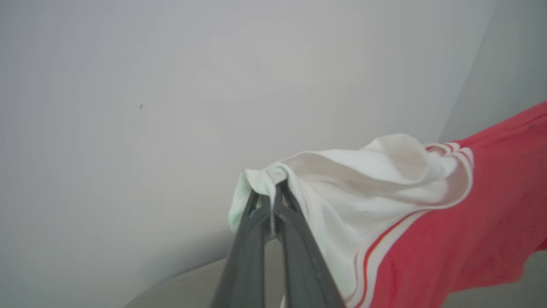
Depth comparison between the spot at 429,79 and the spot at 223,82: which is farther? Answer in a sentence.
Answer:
Seen from the camera, of the spot at 429,79 and the spot at 223,82 the further one is the spot at 429,79.
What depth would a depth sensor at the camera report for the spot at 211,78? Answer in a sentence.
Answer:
The z-distance from the camera to the spot at 211,78 is 36.2 centimetres.
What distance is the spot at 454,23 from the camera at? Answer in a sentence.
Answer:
The camera sees the spot at 454,23 at a depth of 43.4 centimetres.
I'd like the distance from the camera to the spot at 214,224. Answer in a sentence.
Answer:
Seen from the camera, the spot at 214,224 lies at a depth of 56.1 centimetres.
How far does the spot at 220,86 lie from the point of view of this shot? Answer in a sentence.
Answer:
From the lens, the spot at 220,86 is about 37.3 centimetres away.
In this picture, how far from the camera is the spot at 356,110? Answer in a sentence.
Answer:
The z-distance from the camera to the spot at 356,110 is 48.3 centimetres.
